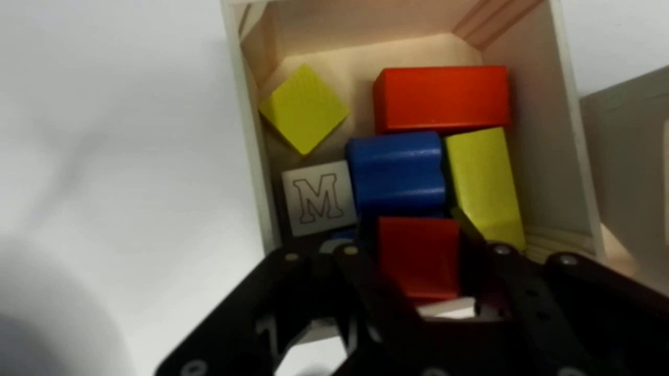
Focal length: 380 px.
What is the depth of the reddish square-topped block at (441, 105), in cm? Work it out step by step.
Physical size ~ 3.1 cm
Opposite edges: (440, 67), (442, 133)
Apparent size = sqrt((442 - 440)**2 + (133 - 67)**2) = 66 px
Distance = focal length * physical size / apparent size = 380 * 3.1 / 66 = 17.8 cm
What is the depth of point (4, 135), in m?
0.191
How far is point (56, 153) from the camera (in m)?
0.193
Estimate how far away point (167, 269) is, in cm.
19.6
